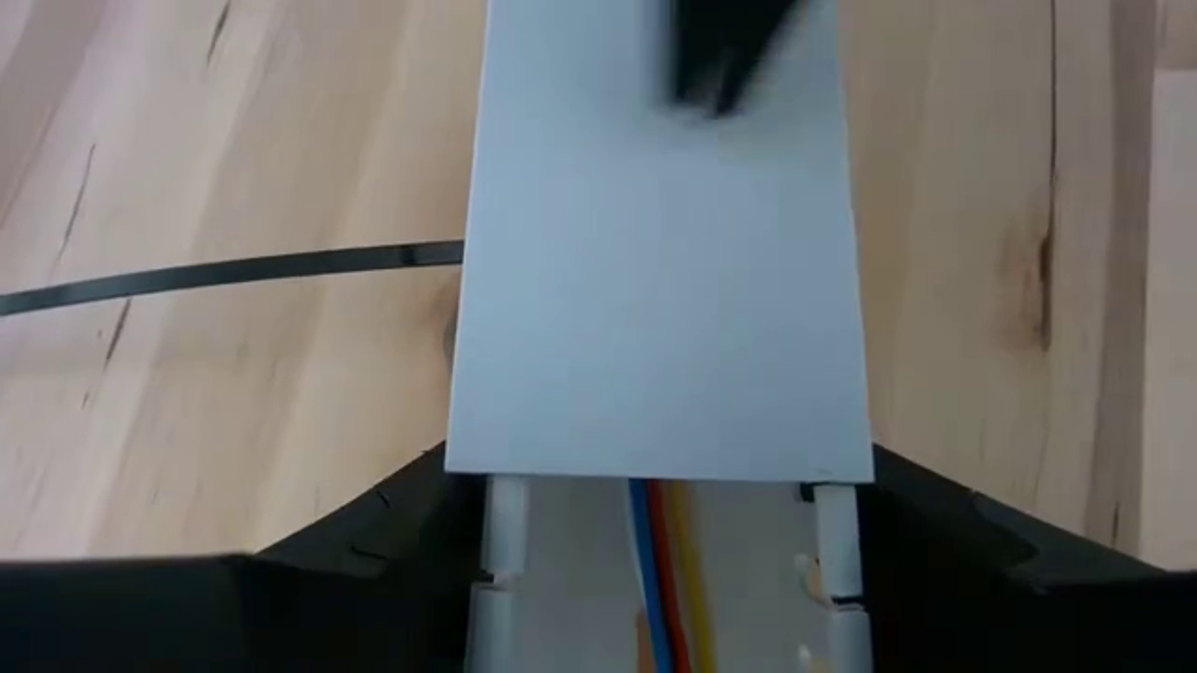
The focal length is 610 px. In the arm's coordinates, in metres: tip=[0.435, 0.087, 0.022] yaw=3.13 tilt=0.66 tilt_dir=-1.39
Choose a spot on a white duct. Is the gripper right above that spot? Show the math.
White duct: pixel (659, 281)
Where the gripper would land: (659, 448)
Error right in the picture ≈ 0.003 m
Error up in the picture ≈ 0.018 m
Picture right, in the arm's axes = (cos(yaw), sin(yaw)) = (cos(3.13), sin(3.13)) = (-1.000, 0.012)
Picture up, in the arm's axes = (-sin(yaw), cos(yaw)) = (-0.012, -1.000)
Move = error right · picture right + error up · picture up = 0.003 · (-1.000, 0.012) + 0.018 · (-0.012, -1.000) = (-0.003, -0.018) m
New position = tip + move = (0.435, 0.087) + (-0.003, -0.018) = (0.432, 0.069) m
Distance to move = √((-0.003)² + (-0.018)²) = 0.018 m
Lined up (within 0.02 m)? 0.018 < 0.02, so yes
